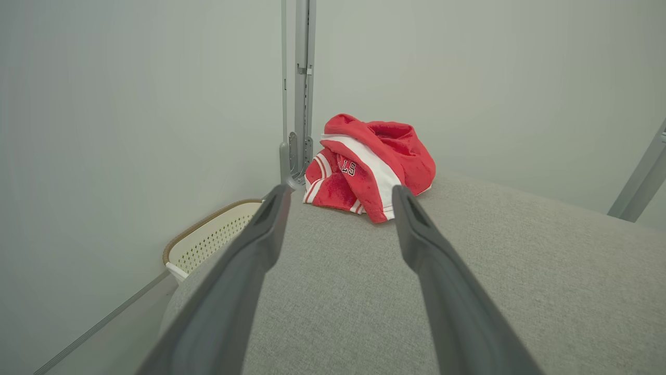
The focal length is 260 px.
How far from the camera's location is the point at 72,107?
1.174 feet

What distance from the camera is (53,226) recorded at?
0.368 m

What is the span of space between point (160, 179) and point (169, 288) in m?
0.263

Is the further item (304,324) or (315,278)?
(315,278)

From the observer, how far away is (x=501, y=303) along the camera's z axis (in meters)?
0.245

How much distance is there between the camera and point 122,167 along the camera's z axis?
0.446 meters

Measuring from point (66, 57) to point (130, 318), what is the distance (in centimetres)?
49.4

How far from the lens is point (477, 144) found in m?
0.742

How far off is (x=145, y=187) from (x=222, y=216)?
23.3cm

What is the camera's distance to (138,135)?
1.504 ft

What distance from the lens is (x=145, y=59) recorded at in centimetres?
43.5

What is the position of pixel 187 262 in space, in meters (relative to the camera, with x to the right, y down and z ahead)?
(-0.352, 0.200, 0.611)

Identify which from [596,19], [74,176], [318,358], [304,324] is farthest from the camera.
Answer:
[596,19]

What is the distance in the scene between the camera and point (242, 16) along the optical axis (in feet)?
1.969

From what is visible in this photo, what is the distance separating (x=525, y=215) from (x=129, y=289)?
0.740 meters

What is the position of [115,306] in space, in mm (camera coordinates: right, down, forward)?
(-429, 251, 485)

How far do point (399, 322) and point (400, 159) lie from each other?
0.740ft

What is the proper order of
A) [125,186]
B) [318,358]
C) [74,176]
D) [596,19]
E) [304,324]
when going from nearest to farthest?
[318,358]
[304,324]
[74,176]
[125,186]
[596,19]

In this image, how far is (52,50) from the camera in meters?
0.320

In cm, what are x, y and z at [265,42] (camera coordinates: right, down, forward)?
(-18.4, -37.7, 69.4)

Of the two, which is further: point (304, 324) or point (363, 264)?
point (363, 264)

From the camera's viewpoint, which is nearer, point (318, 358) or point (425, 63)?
point (318, 358)

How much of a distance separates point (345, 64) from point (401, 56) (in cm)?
18.5
